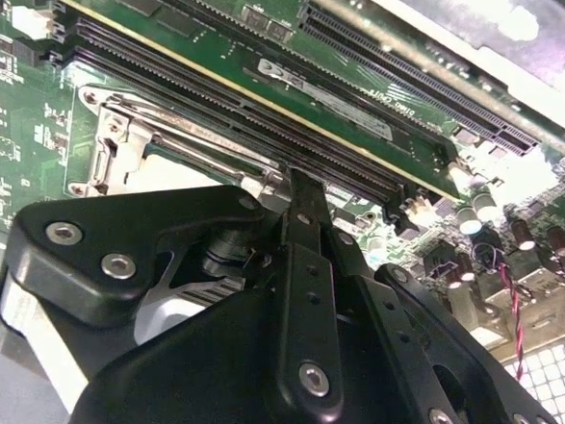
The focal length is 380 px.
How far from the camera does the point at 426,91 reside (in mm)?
122

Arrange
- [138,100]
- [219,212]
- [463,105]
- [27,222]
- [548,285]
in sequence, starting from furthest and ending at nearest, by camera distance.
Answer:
[548,285] → [138,100] → [463,105] → [219,212] → [27,222]

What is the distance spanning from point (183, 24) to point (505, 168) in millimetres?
129

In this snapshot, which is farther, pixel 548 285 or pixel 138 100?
pixel 548 285

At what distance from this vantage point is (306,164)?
6.17 inches

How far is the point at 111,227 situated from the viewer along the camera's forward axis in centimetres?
7.8

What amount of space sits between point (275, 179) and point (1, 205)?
0.16 meters

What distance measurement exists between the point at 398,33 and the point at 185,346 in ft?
0.20

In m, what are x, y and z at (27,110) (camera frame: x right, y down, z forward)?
(-0.108, -0.043, 0.157)

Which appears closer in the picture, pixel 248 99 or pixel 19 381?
pixel 248 99

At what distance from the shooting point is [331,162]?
6.20 inches

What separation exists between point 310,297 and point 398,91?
87 mm

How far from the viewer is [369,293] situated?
0.306 feet

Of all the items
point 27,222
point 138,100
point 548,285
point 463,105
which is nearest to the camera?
point 27,222

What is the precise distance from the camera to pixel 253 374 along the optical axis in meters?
0.07

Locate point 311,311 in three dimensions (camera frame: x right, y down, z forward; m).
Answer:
(0.006, 0.020, 0.078)

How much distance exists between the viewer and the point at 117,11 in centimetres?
9.8

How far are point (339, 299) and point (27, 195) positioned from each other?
0.579 ft

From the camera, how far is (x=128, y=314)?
0.230ft

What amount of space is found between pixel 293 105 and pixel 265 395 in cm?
7.8

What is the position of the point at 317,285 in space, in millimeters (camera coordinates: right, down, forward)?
(8, 17, 87)

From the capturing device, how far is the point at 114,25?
96 millimetres

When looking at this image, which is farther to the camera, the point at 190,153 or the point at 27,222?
the point at 190,153
